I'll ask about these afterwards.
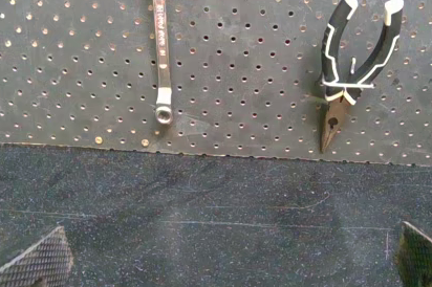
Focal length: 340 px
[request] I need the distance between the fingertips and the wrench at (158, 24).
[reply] I estimate 25.2 centimeters.
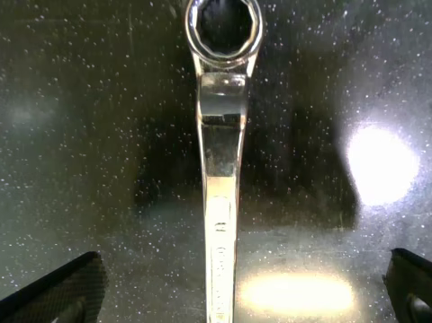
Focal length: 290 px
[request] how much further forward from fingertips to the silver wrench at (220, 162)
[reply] 1.5 centimeters along the approach axis.
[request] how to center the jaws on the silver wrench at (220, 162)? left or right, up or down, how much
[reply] Approximately 0.7 centimeters to the left and 3.3 centimeters up.
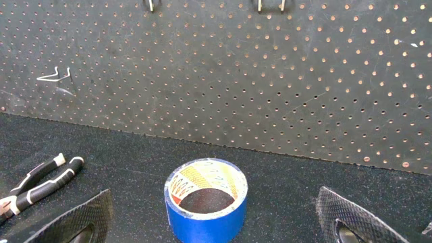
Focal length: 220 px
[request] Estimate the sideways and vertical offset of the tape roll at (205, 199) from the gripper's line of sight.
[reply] Move the gripper 1.5 centimeters to the left and 15.0 centimeters down.
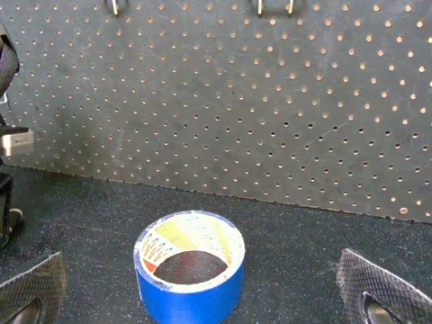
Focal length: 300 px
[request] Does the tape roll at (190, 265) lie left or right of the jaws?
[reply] Hmm, left.
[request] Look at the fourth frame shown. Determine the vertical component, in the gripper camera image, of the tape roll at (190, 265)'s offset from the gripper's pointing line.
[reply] Looks like 15.0 centimeters down.
